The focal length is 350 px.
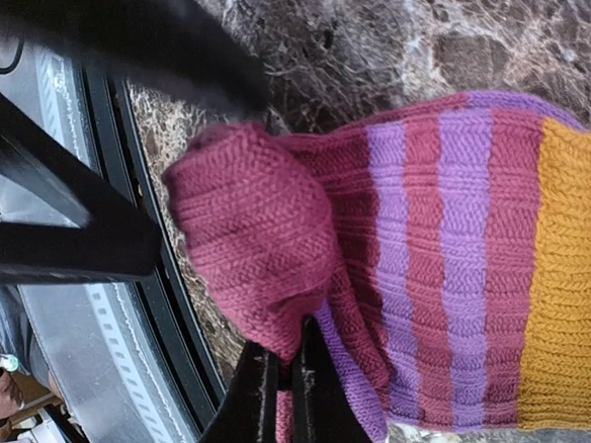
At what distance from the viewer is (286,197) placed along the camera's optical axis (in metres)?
0.062

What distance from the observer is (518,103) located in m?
0.054

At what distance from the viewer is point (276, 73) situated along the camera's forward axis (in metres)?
0.096

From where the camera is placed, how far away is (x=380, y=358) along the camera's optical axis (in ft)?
0.266

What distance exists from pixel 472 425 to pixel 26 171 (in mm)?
124

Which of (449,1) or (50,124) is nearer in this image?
(449,1)

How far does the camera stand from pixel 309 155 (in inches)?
3.14

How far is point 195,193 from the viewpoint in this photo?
0.063 meters

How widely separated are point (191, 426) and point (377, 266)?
174 millimetres

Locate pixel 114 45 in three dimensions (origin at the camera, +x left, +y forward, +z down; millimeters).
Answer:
(18, 28, -18)

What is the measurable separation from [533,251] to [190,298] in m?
0.131

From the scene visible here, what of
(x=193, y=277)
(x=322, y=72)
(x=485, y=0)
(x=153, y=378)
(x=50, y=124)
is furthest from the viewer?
(x=50, y=124)

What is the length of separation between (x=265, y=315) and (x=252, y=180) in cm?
2.6

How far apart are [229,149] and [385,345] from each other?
0.059 metres

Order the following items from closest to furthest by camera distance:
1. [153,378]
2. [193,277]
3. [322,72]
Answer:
[322,72] → [193,277] → [153,378]

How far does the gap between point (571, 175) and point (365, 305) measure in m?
0.054

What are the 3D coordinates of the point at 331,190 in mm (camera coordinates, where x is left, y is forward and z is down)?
(-8, 79, -7)

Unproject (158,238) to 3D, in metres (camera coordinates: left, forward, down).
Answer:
(0.029, 0.070, 0.004)

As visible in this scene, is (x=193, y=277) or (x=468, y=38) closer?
(x=468, y=38)

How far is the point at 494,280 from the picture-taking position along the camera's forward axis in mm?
60

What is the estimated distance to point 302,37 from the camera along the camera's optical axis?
89 millimetres

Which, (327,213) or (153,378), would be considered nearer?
(327,213)

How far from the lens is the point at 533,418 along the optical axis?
0.207 ft
